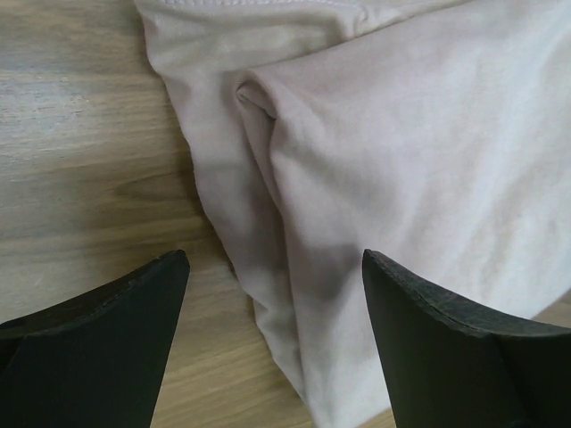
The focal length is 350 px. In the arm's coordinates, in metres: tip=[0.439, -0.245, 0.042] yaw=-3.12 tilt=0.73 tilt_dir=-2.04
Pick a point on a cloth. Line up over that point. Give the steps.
Cloth: pixel (411, 142)
Where the gripper would land: (265, 249)
Error right in the picture ≈ 0.057 m
Error up in the picture ≈ 0.048 m
Picture right, in the arm's axes = (cos(yaw), sin(yaw)) = (cos(-3.12), sin(-3.12)) = (-1.000, -0.022)
Picture up, in the arm's axes = (-sin(yaw), cos(yaw)) = (0.022, -1.000)
Move = error right · picture right + error up · picture up = 0.057 · (-1.000, -0.022) + 0.048 · (0.022, -1.000) = (-0.056, -0.049) m
New position = tip + move = (0.439, -0.245) + (-0.056, -0.049) = (0.383, -0.294) m
Length of the move = √((-0.056)² + (-0.049)²) = 0.074 m
Already lined up (within 0.02 m)? 0.074 ≥ 0.02, so no
